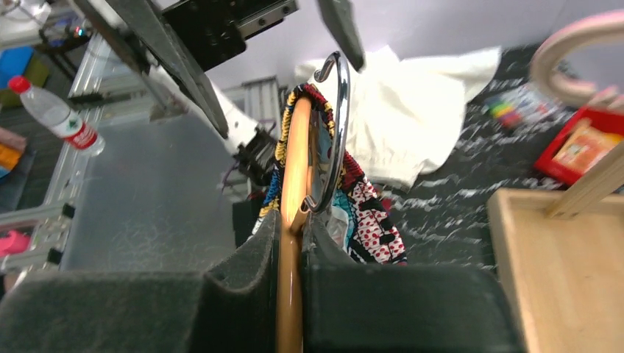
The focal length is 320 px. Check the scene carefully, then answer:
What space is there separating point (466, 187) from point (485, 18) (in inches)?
17.92

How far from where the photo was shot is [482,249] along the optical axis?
57.3 cm

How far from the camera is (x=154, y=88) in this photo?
0.786 m

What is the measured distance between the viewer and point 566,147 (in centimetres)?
61.8

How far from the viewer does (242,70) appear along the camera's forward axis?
0.843 meters

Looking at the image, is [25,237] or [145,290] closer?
[145,290]

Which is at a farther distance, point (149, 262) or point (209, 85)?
point (149, 262)

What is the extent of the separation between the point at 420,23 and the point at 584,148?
44.7 cm

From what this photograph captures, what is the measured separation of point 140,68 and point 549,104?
0.826m

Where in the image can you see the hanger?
[294,147]

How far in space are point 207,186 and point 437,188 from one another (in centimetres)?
49.5

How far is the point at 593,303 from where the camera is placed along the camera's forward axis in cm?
50.4

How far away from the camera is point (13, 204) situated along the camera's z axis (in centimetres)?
164.2

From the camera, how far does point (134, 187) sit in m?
0.745

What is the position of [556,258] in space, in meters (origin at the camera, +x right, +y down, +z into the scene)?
(0.421, 0.136, 0.544)

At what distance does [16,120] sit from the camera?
80.90 inches

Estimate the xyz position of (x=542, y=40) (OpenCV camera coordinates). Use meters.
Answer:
(0.628, -0.379, 0.860)
